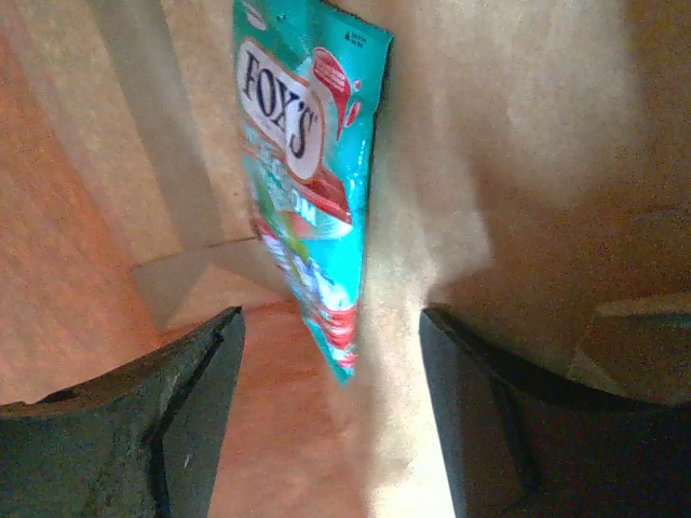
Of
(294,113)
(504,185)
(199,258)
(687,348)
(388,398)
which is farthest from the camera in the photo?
(199,258)

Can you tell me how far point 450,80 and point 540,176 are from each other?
33 mm

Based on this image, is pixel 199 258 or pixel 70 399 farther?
pixel 199 258

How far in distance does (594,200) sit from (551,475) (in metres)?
0.047

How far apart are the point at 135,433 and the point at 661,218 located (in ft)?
0.300

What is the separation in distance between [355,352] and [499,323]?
11.9 centimetres

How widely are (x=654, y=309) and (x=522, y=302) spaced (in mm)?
34

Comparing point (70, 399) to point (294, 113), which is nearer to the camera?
point (70, 399)

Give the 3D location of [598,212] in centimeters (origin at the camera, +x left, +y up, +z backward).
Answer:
(-4.5, 0.9, -7.5)

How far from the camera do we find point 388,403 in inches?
8.23

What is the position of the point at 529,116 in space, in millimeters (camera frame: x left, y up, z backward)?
(-36, 29, -82)

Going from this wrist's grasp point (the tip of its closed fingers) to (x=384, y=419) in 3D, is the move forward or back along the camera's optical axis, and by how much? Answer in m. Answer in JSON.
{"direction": "forward", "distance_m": 0.069}

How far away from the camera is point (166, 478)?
0.082 meters

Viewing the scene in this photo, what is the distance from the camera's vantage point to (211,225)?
0.263m

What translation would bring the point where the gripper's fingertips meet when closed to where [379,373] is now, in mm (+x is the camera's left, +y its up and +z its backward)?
(-21, -35, -60)

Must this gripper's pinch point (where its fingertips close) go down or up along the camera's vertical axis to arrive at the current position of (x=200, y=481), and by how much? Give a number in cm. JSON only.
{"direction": "down", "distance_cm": 3.3}

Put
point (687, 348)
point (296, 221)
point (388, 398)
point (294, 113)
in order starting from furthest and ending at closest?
point (388, 398)
point (296, 221)
point (294, 113)
point (687, 348)

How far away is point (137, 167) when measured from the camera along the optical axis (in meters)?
0.234

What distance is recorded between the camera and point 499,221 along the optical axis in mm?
100

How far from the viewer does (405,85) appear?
11.6 cm

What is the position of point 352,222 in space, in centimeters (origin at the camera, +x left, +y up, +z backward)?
(-0.2, 1.4, -14.8)

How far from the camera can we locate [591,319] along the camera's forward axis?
83 mm

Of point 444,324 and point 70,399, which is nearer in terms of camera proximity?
point 70,399

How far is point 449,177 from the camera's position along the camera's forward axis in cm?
11.2

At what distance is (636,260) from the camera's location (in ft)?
0.233

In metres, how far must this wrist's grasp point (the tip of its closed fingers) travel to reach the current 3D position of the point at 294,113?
0.076

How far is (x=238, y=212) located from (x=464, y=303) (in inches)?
6.98
